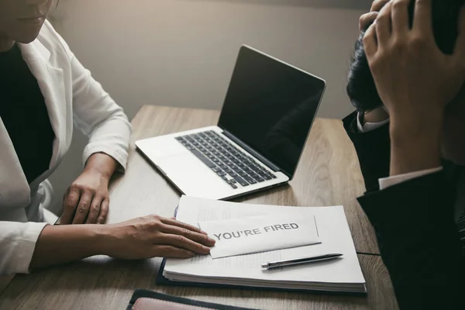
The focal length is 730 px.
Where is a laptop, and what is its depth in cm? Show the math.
Position in the image: (244, 132)
Opposite edges: (174, 185), (317, 77)
Size in the image = sqrt((317 - 174)^2 + (185 - 77)^2) = 179 px
True size ≈ 36.0 cm
Depth = focal length * true size / size in the image = 730 * 36.0 / 179 = 146.8 cm
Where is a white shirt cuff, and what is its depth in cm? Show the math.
Position in the image: (405, 177)
Opposite edges: (380, 184), (442, 167)
Size in the image = sqrt((442 - 380)^2 + (184 - 167)^2) = 64 px
True size ≈ 9.4 cm
Depth = focal length * true size / size in the image = 730 * 9.4 / 64 = 107.2 cm
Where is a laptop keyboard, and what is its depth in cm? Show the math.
Position in the image: (225, 159)
Opposite edges: (178, 136), (274, 178)
Size in the image = sqrt((274 - 178)^2 + (178 - 136)^2) = 105 px
True size ≈ 21.0 cm
Depth = focal length * true size / size in the image = 730 * 21.0 / 105 = 146.0 cm
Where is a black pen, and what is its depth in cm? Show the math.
Position in the image: (300, 261)
Opposite edges: (262, 266), (342, 255)
Size in the image = sqrt((342 - 262)^2 + (266 - 255)^2) = 81 px
True size ≈ 12.4 cm
Depth = focal length * true size / size in the image = 730 * 12.4 / 81 = 111.8 cm
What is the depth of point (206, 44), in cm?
194.2
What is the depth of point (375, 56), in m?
1.10
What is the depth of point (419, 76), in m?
1.07
